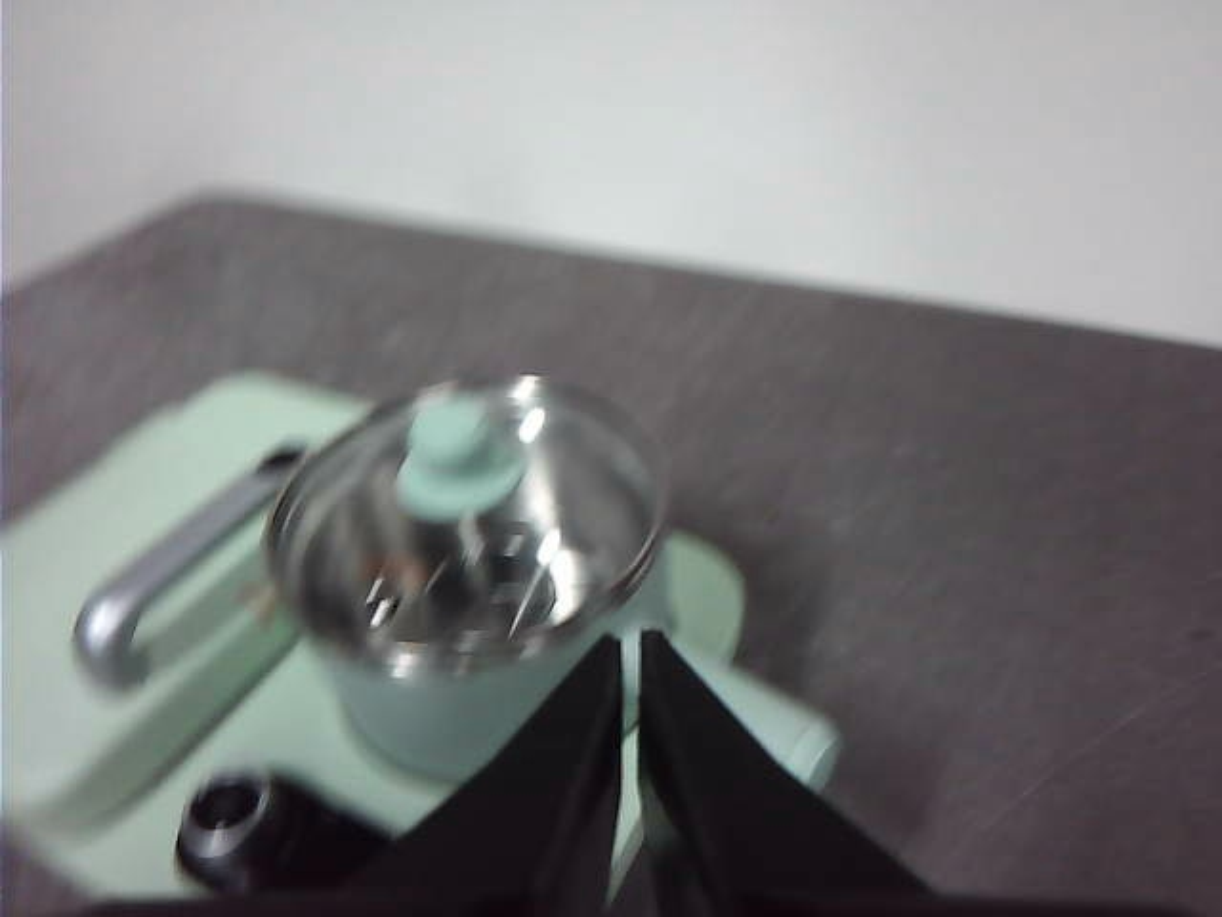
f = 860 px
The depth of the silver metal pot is 37.1cm.
